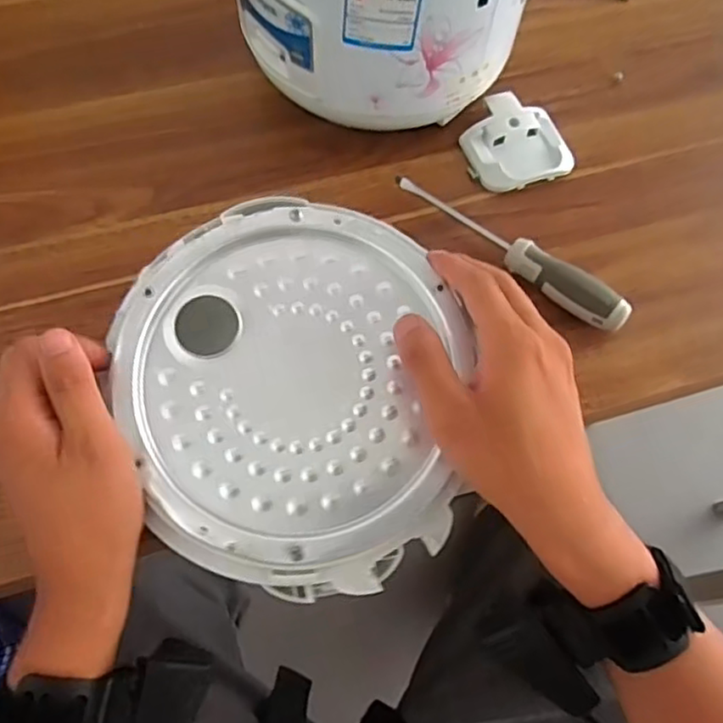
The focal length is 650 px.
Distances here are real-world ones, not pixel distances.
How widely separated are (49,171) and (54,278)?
0.098 meters

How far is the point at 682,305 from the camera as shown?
44.6 cm

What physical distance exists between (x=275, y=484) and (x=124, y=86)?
38.5 centimetres

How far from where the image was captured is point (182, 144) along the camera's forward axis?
19.76 inches

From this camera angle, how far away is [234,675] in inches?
21.53

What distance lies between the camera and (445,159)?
49.7cm

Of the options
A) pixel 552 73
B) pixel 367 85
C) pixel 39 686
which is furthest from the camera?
pixel 552 73

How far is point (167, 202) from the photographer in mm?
472

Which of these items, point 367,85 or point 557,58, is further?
point 557,58

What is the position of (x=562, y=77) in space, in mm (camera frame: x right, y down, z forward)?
(167, -237, 544)

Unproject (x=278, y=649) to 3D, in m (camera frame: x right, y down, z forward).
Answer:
(-0.138, 0.479, 1.084)

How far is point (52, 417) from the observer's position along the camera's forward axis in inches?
11.80

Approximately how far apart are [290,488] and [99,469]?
9.0 centimetres

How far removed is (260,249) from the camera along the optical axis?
355mm

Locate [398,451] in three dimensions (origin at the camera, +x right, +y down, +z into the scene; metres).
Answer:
(0.019, 0.046, 0.330)

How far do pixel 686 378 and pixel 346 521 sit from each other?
25.6 centimetres

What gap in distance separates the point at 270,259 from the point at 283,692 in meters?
0.390

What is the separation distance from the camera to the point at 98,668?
0.296 meters

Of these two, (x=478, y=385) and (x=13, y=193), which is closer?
(x=478, y=385)

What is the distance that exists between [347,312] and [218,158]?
220mm

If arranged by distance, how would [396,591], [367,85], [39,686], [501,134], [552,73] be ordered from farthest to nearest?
[396,591] > [552,73] > [501,134] > [367,85] > [39,686]

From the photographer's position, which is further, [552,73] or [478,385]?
[552,73]

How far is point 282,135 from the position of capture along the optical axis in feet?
1.657
